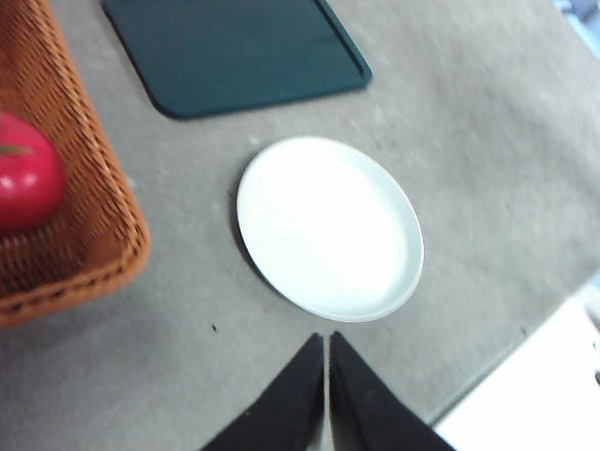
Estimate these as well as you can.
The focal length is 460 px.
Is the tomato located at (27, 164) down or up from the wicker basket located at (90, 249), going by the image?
up

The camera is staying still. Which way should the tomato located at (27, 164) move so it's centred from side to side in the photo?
right

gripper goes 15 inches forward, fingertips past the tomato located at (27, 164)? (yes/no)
yes

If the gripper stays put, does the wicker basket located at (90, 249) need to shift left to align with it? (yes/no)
no

